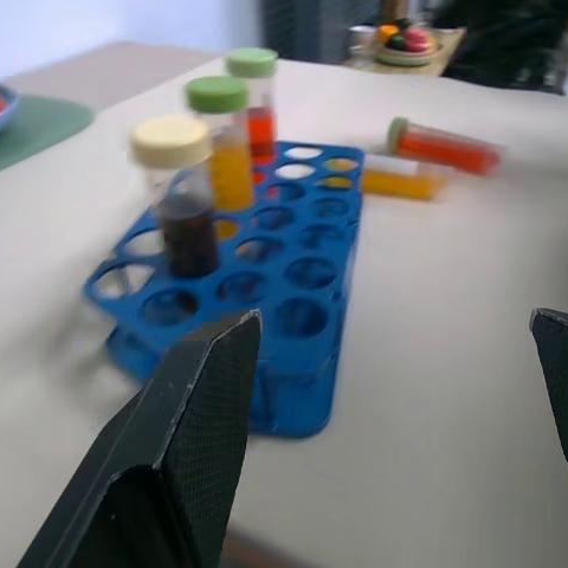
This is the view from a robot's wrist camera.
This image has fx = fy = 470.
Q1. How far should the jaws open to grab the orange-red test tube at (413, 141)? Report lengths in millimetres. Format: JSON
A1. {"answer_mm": 30}

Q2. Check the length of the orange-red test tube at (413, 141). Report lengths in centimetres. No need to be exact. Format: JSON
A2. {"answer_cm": 11}

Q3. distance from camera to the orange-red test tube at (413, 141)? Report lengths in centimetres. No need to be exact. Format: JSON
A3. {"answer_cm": 47}

